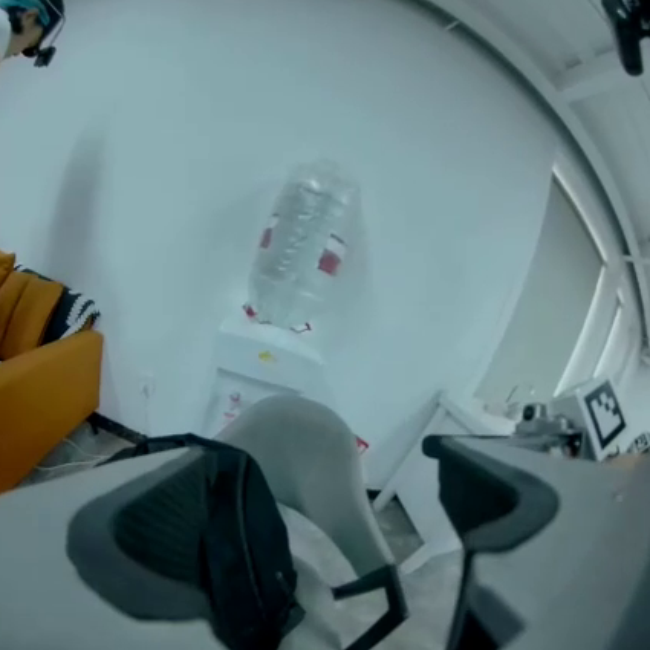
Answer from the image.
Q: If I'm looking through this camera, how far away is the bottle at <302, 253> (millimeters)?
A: 578 mm.
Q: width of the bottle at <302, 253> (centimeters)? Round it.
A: 23 cm.
